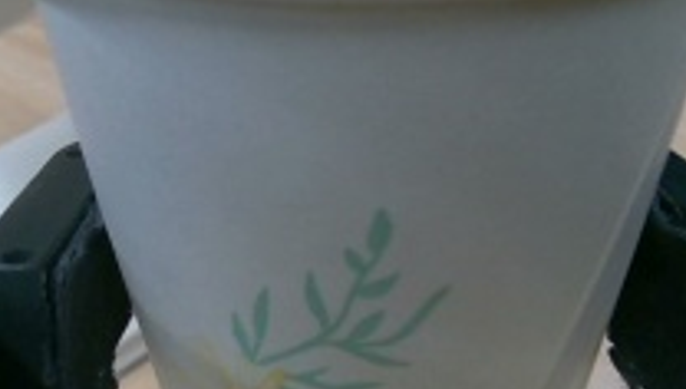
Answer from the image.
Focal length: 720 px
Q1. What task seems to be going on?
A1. A gripper seems to be grasping a cup with a leaf design.

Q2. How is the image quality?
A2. Dim and somewhat blurry

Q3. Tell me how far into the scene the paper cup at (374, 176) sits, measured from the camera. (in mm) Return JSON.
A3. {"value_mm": 49}

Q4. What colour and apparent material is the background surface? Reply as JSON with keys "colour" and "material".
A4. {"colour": "light brown", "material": "wood"}

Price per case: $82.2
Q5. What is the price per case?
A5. The price per case is $82.2.

